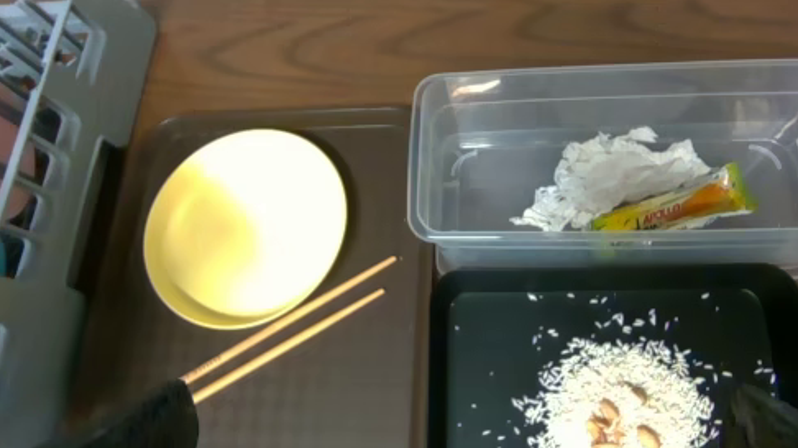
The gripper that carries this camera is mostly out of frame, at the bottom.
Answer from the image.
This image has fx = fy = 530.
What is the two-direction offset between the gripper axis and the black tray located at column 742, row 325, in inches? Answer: right by 8.8, then down by 6.4
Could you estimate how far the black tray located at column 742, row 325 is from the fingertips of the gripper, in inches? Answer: 15.3
